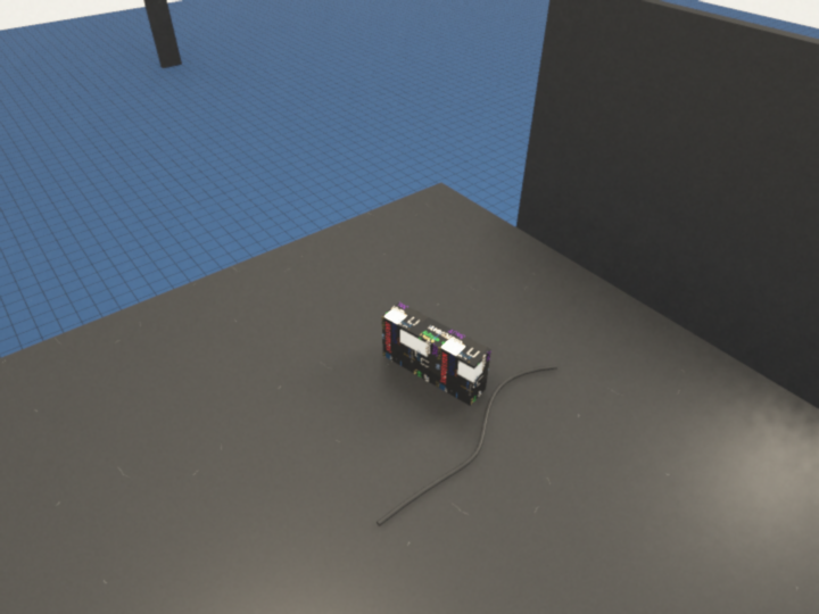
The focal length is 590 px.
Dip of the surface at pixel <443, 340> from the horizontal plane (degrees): 1 deg
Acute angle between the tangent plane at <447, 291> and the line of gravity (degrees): 90 deg
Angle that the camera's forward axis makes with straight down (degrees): 49 deg
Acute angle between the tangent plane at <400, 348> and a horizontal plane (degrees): 90 deg
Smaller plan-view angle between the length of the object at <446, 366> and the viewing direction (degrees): 52 deg
